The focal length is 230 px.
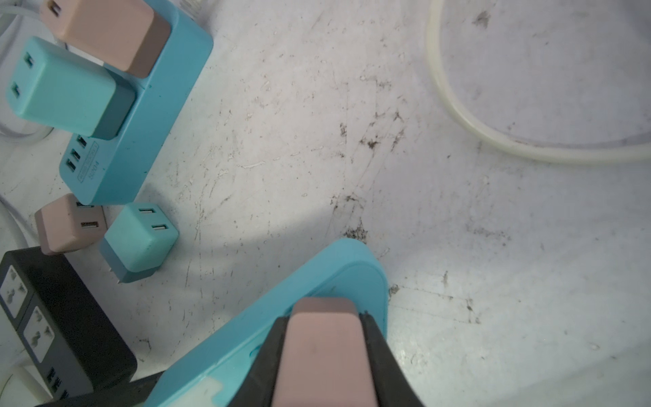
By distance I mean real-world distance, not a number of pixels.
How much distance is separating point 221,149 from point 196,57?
0.222ft

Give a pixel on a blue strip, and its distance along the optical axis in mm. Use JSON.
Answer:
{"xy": [141, 116], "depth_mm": 171}

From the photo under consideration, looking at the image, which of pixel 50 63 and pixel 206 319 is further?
pixel 206 319

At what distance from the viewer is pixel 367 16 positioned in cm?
14.8

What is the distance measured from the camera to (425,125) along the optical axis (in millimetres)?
139

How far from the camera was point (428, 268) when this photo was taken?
0.138 meters

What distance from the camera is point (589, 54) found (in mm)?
117

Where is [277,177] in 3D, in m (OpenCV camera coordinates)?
(-0.032, -0.013, 0.167)

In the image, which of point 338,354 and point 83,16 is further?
point 83,16

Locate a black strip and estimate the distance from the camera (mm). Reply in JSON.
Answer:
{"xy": [53, 317], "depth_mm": 194}

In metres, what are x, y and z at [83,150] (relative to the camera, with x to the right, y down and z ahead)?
(-0.189, -0.034, 0.182)

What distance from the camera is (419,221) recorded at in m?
0.140

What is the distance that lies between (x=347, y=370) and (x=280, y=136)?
139 millimetres

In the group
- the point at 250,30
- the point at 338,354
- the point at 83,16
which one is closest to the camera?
the point at 338,354

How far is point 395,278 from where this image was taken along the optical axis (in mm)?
143

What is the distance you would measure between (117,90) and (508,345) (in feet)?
0.914

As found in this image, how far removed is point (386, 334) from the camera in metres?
0.120

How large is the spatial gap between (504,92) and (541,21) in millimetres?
38

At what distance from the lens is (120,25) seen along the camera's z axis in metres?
0.132

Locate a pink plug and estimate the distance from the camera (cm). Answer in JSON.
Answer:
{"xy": [324, 352], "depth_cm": 6.8}
